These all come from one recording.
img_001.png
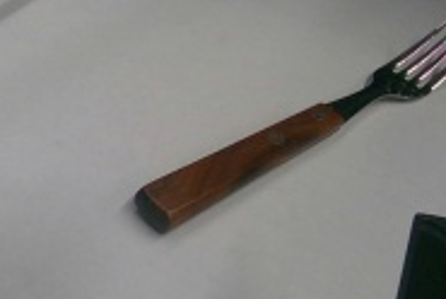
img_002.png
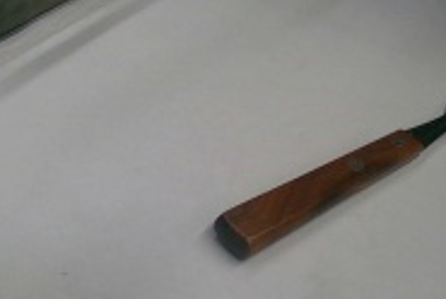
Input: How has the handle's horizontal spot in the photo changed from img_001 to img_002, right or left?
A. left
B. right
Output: B
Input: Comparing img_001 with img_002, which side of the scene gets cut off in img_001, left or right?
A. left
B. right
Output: A
